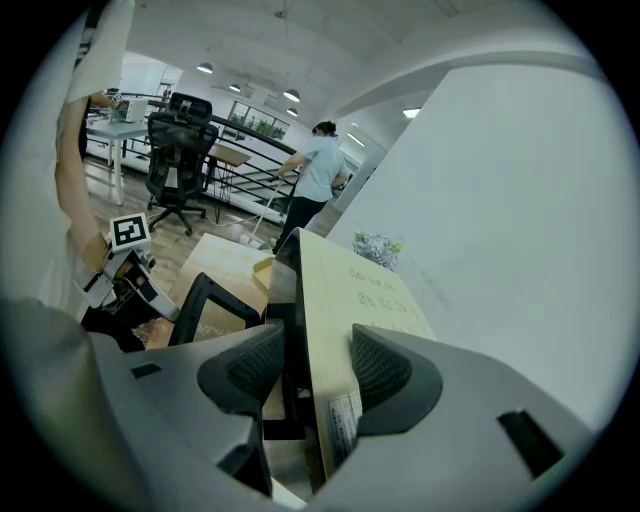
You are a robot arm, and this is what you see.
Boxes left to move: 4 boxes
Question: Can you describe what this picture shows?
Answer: A fisheye view past gripper fingers shows a pale yellow panel with faint writing, a person's arm with a wrist-mounted device on the left, and an office area with a black chair and a person in a light top behind.

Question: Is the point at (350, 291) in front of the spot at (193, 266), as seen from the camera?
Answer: yes

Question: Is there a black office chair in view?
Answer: Yes, there is.

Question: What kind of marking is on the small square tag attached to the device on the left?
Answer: It has a blocky black-and-white marker pattern.

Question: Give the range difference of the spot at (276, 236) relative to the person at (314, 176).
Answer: roughly 82.4 centimetres

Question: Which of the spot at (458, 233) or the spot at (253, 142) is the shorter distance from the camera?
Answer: the spot at (458, 233)

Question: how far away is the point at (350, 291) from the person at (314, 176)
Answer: roughly 113.7 centimetres

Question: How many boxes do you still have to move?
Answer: 4 boxes

